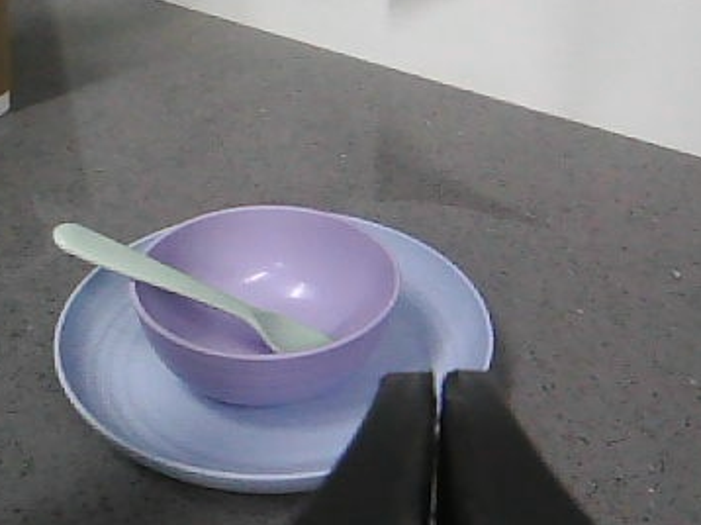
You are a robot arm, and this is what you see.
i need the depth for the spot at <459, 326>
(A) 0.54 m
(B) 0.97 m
A

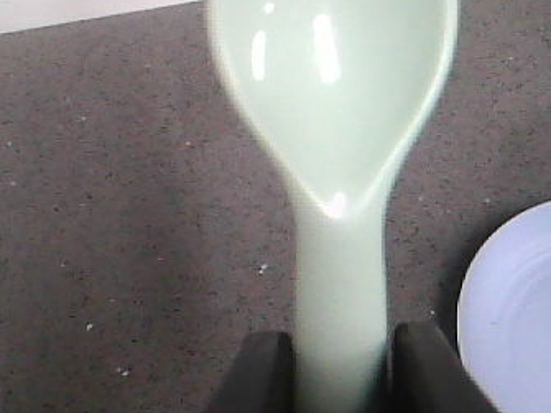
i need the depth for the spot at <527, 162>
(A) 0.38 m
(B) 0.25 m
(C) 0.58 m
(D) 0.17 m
C

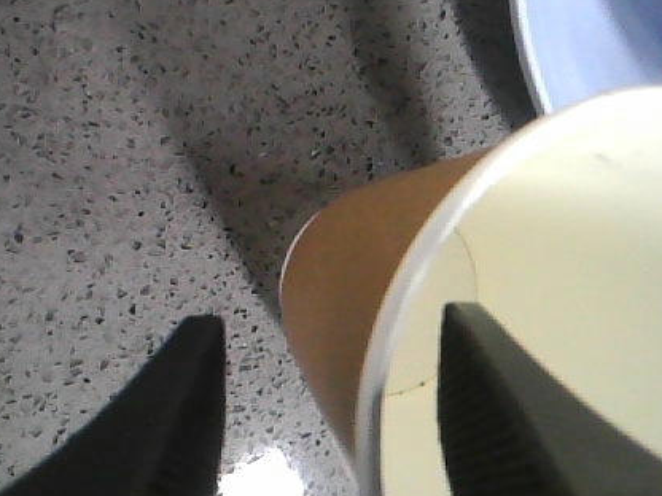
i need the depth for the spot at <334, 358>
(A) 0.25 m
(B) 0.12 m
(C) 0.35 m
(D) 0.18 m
B

